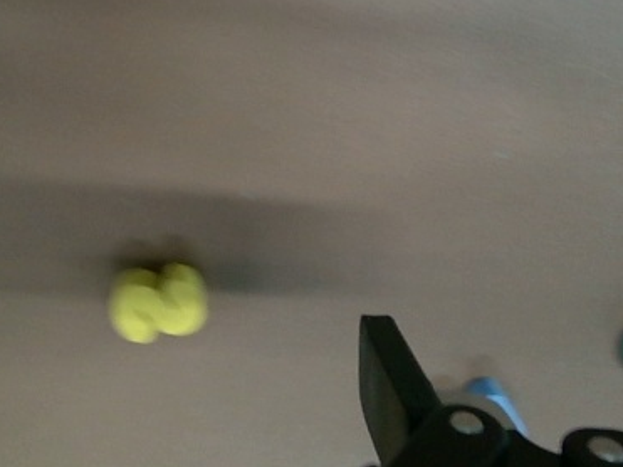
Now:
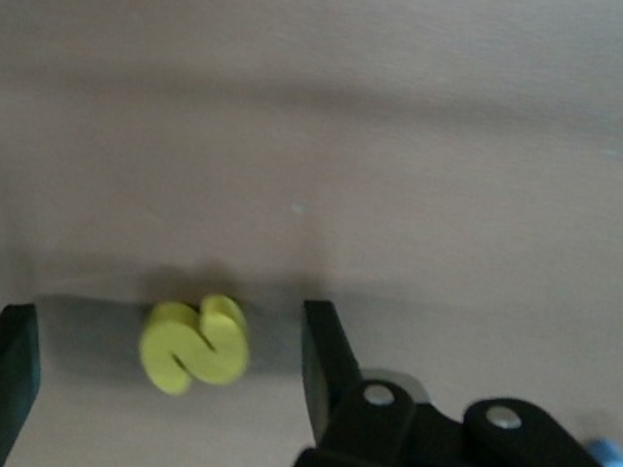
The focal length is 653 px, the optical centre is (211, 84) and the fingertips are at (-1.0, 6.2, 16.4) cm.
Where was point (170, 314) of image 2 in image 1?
[133, 279]
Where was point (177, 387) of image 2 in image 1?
[141, 337]
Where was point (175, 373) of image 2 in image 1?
[139, 326]
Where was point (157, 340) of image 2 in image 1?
[121, 300]
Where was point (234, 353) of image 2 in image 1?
[195, 311]
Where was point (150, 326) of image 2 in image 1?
[115, 289]
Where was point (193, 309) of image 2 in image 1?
[155, 273]
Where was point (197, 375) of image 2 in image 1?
[160, 328]
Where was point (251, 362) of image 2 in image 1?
[209, 315]
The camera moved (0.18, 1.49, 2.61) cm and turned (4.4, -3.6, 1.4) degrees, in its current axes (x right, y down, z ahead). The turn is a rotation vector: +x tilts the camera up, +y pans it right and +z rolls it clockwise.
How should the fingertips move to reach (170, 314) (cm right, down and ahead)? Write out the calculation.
In image 1: (133, 279)
Lens distortion: small
Corrected for the turn = (133, 279) rotated by (-4.4, 3.6, -1.4) degrees = (178, 335)
Disparity in y = 335 - 314 = 21 px
Pixels from centre = 335 - 84 = 251 px
Depth = (focal length * move down - pixels from centre * move ahead) / disparity = (653 * 1.49 - 251 * 2.61) / 21 = (972.97 - 655.11) / 21 = 317.86 / 21 = 15.1 cm
Right of the camera = (x - centre x) * depth / focal length = (170 - 211) * 15.1 / 653 = -0.9 cm
Down from the camera = (y - centre y) * depth / focal length = (314 - 84) * 15.1 / 653 = 5.3 cm
Offset = (right, down, depth) - fingertips = (-0.9, 5.3, 15.1) - (-1.0, 6.2, 16.4) = (0.1, -0.9, -1.3) cm
Between the fingers? yes
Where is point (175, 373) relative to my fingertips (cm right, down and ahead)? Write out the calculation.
In image 1: (139, 326)
Lens distortion: small
Corrected for the turn = (139, 326) rotated by (-4.4, 3.6, -1.4) degrees = (185, 385)
Disparity in y = 385 - 373 = 12 px
Pixels from centre = 385 - 84 = 301 px
Depth = (focal length * move down - pixels from centre * move ahead) / disparity = (653 * 1.49 - 301 * 2.61) / 12 = (972.97 - 785.61) / 12 = 187.36 / 12 = 15.6 cm
Right of the camera = (x - centre x) * depth / focal length = (175 - 211) * 15.6 / 653 = -0.9 cm
Down from the camera = (y - centre y) * depth / focal length = (373 - 84) * 15.6 / 653 = 6.9 cm
Offset = (right, down, depth) - fingertips = (-0.9, 6.9, 15.6) - (-1.0, 6.2, 16.4) = (0.1, 0.7, -0.8) cm
Between the fingers? yes
